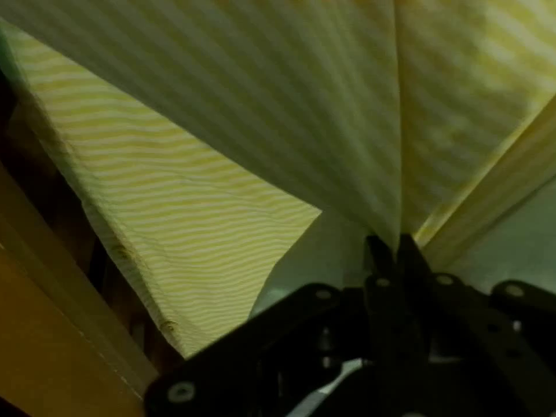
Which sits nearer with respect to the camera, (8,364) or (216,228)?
(8,364)

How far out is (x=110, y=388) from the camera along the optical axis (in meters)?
0.282

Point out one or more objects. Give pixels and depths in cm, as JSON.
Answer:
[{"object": "striped blanket", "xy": [145, 173], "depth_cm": 29.1}]

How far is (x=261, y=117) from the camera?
0.172 metres

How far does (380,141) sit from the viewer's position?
0.550ft

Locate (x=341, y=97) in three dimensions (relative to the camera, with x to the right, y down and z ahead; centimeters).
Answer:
(2.5, -4.4, 16.5)

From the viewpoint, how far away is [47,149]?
0.277 meters

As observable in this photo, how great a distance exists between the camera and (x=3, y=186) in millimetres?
199

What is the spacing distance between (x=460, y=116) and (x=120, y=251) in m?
0.272

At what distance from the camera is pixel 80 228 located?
321 millimetres

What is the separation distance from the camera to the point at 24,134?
0.269 metres

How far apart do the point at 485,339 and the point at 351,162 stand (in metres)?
0.093

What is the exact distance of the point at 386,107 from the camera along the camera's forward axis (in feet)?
0.554

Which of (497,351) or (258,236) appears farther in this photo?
(258,236)

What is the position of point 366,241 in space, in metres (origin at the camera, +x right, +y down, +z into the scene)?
(0.034, 0.013, 0.159)

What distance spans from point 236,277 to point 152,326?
11.8 cm

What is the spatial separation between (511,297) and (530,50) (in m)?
0.151

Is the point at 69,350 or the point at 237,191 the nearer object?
the point at 69,350
